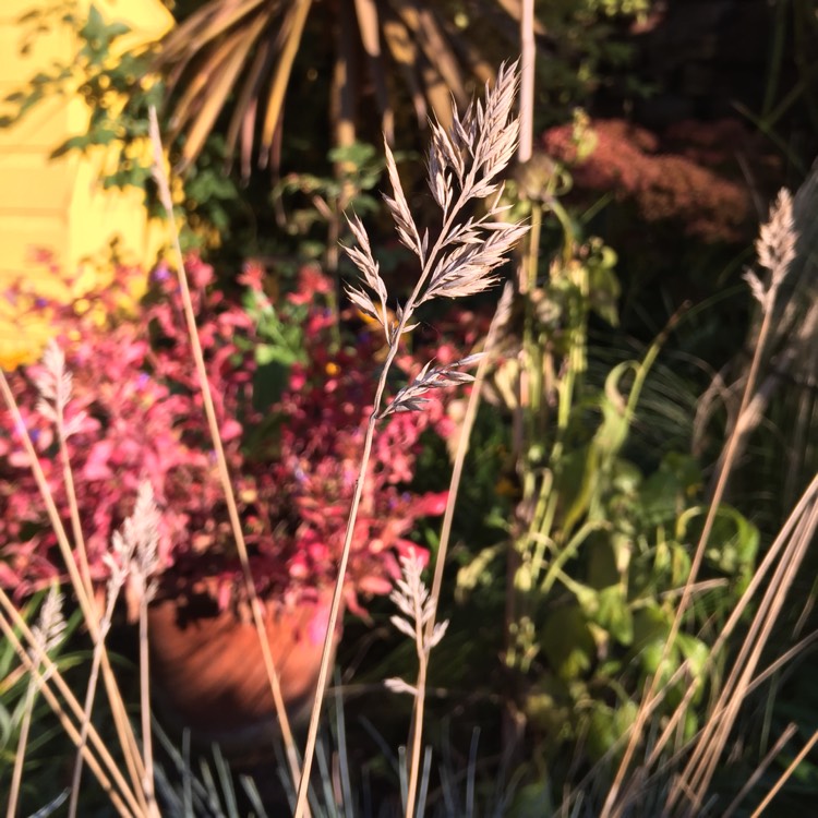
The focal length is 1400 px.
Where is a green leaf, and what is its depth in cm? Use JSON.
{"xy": [567, 642], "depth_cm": 164.9}
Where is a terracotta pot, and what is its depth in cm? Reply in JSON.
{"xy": [231, 664], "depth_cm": 188.9}
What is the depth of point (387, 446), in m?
1.854
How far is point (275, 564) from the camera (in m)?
1.795
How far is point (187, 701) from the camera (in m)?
1.921
